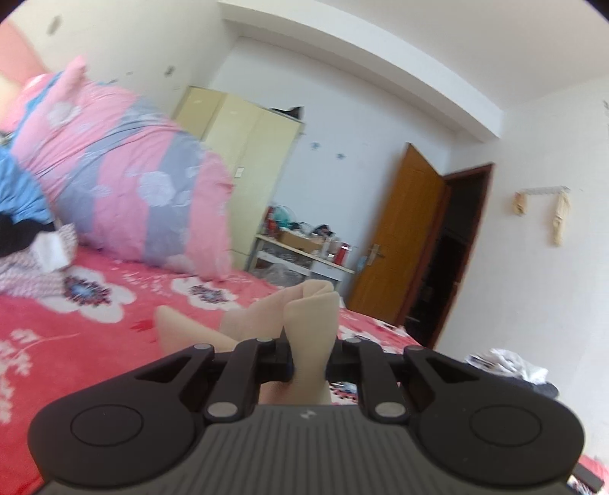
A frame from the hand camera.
Please compare the point at (103, 336) and the point at (257, 149) and say which is nearer to the camera. Answer in a sentence.
Answer: When the point at (103, 336) and the point at (257, 149) are compared by distance to the camera, the closer is the point at (103, 336).
Which is at less depth: the point at (378, 224) or the point at (203, 379)? Answer in a sentence.
Answer: Out of the point at (378, 224) and the point at (203, 379), closest to the camera is the point at (203, 379).
I'd like the distance from the camera to the point at (422, 284). (in m) Answer in a sentence.
Answer: From where the picture was taken, the point at (422, 284) is about 3.21m away.
Where along the depth axis is the point at (509, 103), counting from the camera? (in m) Answer in a sentence.
Answer: The distance between the lens and the point at (509, 103) is 1.88m.
From where this photo was taken, how far away is the point at (183, 80)? (in m) Answer in a sentence.
Answer: The image puts the point at (183, 80) at a depth of 1.85m.
